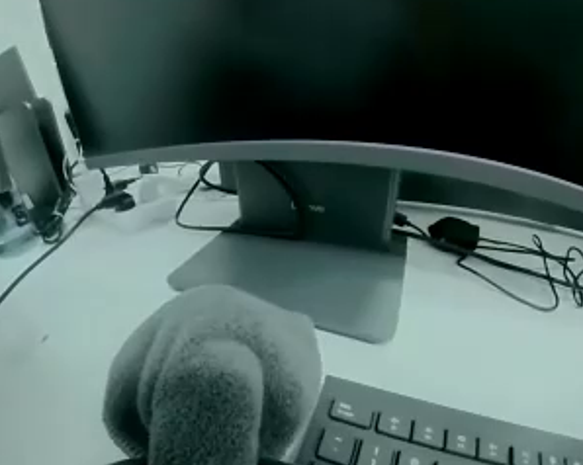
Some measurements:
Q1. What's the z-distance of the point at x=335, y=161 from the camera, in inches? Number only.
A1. 9.5

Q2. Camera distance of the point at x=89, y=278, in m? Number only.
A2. 0.289

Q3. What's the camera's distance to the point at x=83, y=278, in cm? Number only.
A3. 28.9

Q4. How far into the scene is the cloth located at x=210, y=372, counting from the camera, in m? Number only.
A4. 0.083

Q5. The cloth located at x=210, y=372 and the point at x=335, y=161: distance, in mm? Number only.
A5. 195

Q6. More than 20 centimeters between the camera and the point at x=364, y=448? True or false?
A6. False

